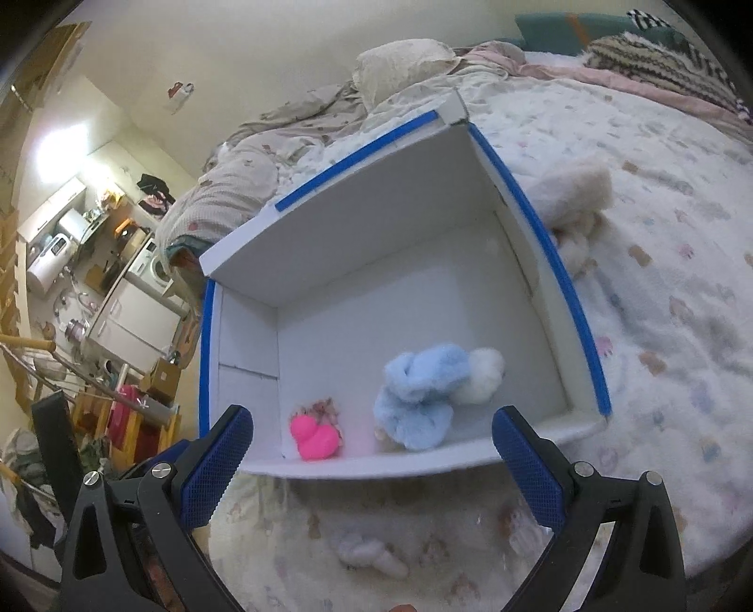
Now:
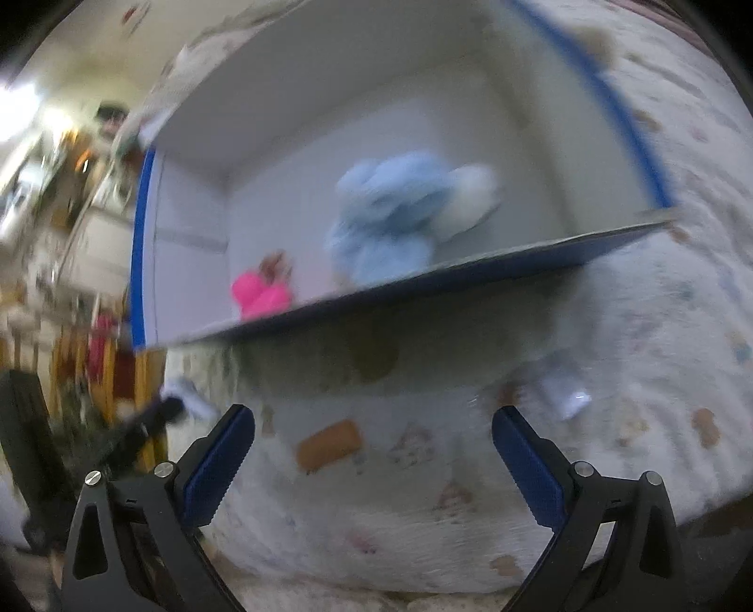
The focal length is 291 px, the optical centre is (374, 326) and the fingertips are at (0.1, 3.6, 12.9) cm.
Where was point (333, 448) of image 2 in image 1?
[370, 552]
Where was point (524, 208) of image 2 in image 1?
[526, 373]
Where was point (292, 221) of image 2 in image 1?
[339, 370]
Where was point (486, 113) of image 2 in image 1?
[500, 283]
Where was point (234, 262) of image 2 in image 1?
[285, 391]
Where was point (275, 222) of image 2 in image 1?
[324, 368]
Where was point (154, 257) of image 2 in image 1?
[218, 384]
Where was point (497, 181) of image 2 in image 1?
[503, 366]
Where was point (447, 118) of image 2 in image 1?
[468, 289]
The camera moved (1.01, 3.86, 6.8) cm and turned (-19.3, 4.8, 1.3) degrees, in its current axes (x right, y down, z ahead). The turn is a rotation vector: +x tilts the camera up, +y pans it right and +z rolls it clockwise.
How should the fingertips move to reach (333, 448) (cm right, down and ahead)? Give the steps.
Same point in image 1: (370, 552)
Lens distortion: too large to triangulate
Estimated depth ≈ 19.9 cm
Right of the camera ≈ -3.0 cm
Down from the camera ≈ 9.0 cm
Offset = (right, down, depth) - fingertips = (-3.0, 9.0, 19.9) - (0.1, 3.6, 12.9) = (-3.1, 5.4, 7.0) cm
Between the fingers? no
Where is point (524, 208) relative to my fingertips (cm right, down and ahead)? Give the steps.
Same point in image 1: (526, 373)
Lens distortion: too large to triangulate
Estimated depth ≈ 16.8 cm
Right of the camera ≈ 10.3 cm
Down from the camera ≈ -8.1 cm
Offset = (right, down, depth) - fingertips = (10.3, -8.1, 16.8) - (0.1, 3.6, 12.9) = (10.2, -11.7, 3.9) cm
Between the fingers? no
